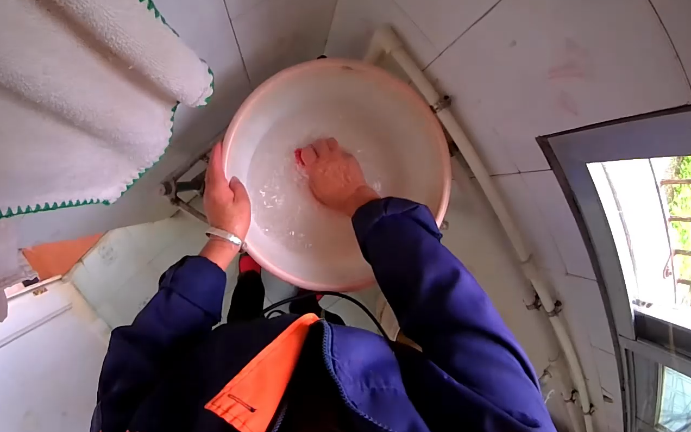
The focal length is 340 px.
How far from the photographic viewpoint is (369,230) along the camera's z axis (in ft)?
1.503

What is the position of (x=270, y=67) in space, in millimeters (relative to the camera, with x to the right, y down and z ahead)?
(-148, -299, 618)

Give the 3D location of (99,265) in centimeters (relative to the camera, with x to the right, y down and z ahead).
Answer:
(-104.3, 22.2, 114.0)

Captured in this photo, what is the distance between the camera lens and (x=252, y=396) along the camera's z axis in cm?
19.4

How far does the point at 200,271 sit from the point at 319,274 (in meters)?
0.192

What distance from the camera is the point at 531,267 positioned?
0.517 meters

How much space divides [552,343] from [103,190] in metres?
0.895

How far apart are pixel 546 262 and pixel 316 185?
16.23 inches

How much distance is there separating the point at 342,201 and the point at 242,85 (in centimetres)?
30.2

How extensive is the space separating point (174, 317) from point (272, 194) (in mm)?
258

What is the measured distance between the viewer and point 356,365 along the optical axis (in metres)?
0.252

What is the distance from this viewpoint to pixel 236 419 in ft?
0.572

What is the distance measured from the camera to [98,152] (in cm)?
25.9

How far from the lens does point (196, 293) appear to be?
364 millimetres

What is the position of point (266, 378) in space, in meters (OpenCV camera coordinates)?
(-0.053, 0.114, 0.210)

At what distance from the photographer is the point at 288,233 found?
1.781ft

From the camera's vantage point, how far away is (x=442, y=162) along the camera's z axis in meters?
0.482
